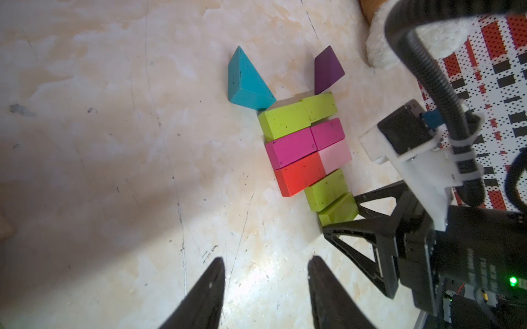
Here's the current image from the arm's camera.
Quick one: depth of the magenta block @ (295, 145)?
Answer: Approximately 21 cm
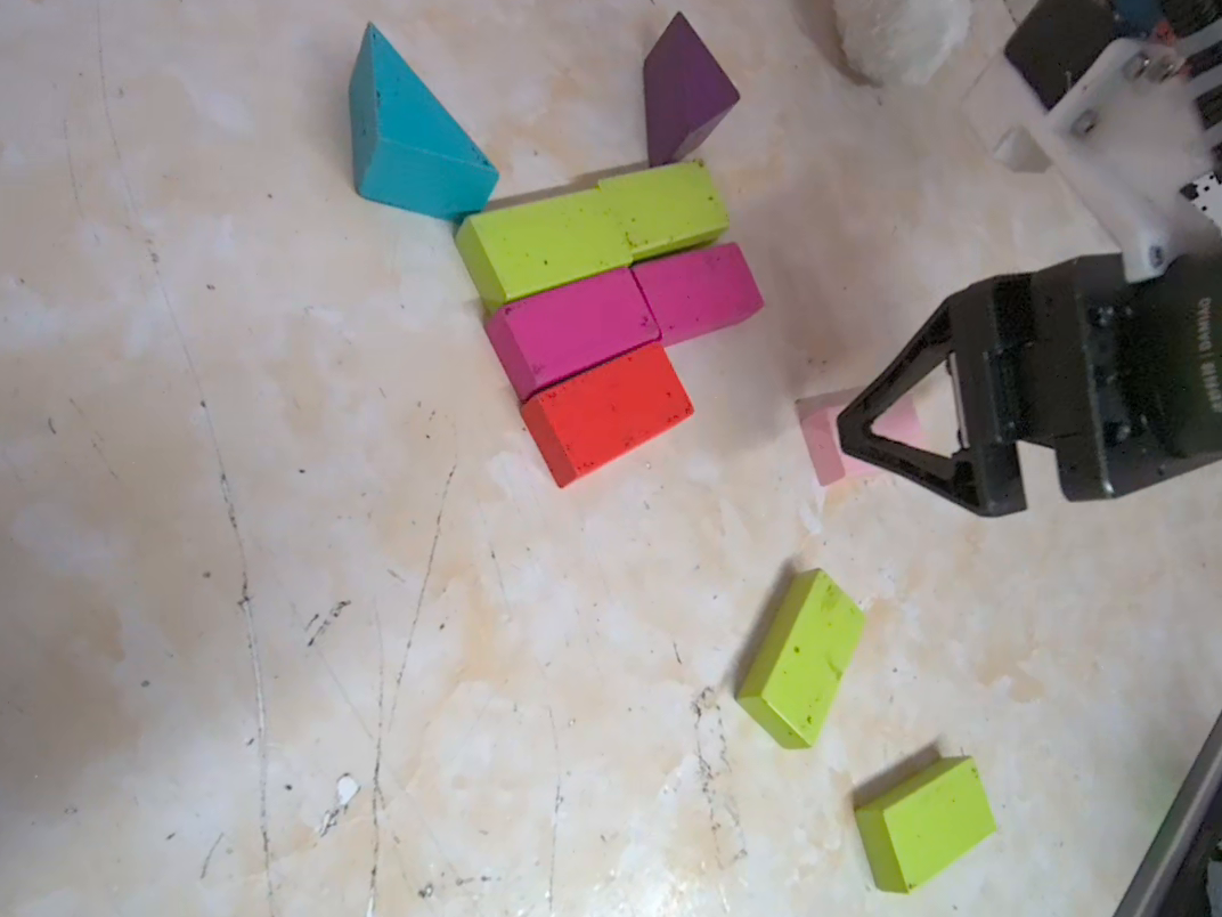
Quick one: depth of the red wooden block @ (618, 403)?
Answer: Approximately 27 cm
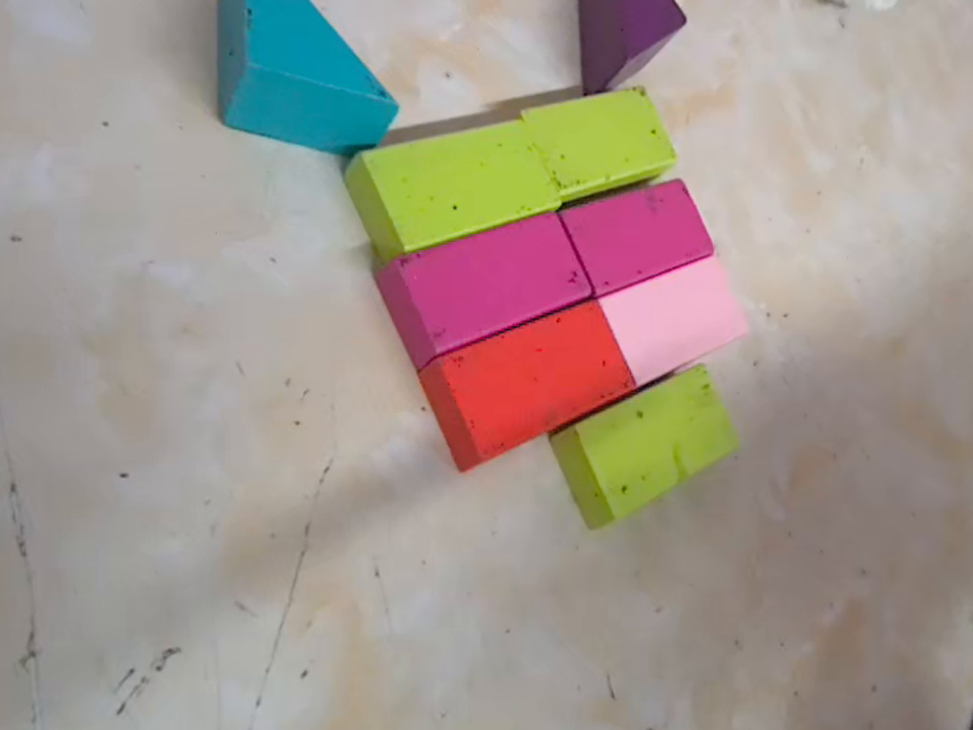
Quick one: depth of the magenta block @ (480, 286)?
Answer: Approximately 26 cm
